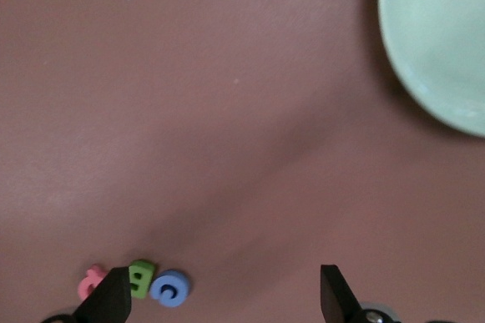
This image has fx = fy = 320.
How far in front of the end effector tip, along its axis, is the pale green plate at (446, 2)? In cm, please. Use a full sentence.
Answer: The forward offset of the pale green plate at (446, 2) from the gripper's fingertips along the tool axis is 7.6 cm.
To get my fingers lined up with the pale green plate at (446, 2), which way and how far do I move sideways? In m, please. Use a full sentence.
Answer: The left/right gap between the gripper fingers and the pale green plate at (446, 2) measures 0.150 m right.
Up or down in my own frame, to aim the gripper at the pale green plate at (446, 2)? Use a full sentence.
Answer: To aim directly at the pale green plate at (446, 2), the end effector must shift, in its own frame, up.
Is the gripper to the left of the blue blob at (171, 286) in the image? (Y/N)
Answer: N
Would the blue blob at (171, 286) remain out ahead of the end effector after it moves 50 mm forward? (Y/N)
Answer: Y
